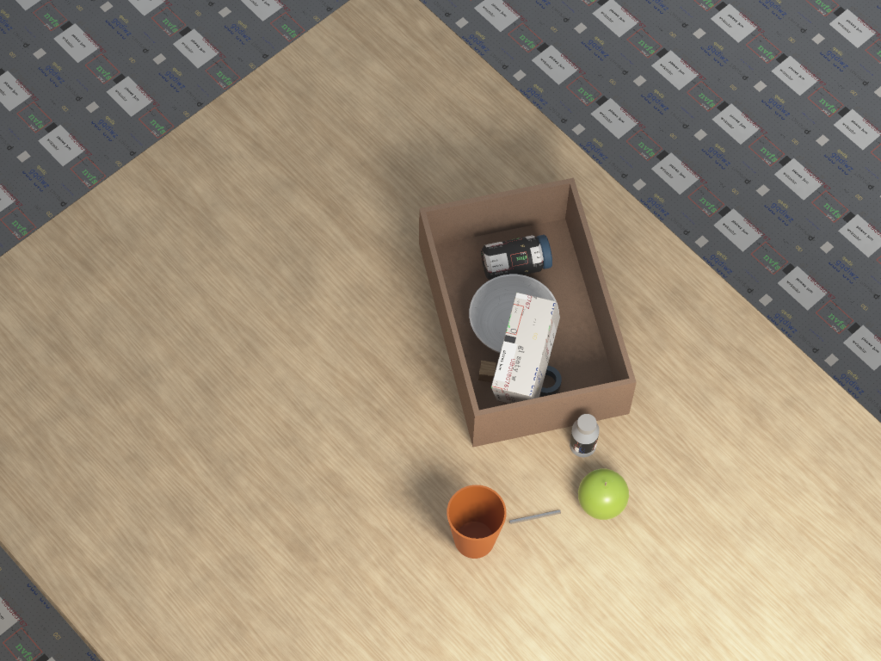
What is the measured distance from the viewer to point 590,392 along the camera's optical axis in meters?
3.318

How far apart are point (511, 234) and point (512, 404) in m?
0.384

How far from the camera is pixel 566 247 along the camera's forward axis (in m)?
3.562

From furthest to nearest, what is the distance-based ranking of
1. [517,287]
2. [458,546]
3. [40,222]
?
[40,222], [517,287], [458,546]

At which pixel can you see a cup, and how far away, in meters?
[476,520], 3.336 meters

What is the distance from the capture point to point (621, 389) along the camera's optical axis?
10.940 feet

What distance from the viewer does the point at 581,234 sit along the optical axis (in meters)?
3.476

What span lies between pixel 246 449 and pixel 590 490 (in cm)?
55.4

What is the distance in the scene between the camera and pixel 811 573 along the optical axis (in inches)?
130.44

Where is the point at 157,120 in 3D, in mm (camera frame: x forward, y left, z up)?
(4526, 603, 446)

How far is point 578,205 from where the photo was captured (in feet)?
11.366

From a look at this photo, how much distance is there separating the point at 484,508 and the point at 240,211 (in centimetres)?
69.0

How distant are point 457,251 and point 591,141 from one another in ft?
3.416

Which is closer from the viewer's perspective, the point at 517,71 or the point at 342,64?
the point at 342,64

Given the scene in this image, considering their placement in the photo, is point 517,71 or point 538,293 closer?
point 538,293

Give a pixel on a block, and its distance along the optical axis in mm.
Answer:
[487, 371], 3430 mm

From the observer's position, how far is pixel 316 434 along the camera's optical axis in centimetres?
340.7

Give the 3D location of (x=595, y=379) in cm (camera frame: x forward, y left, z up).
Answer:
(345.4, -25.2, -8.0)

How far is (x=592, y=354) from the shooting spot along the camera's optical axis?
347.4 cm
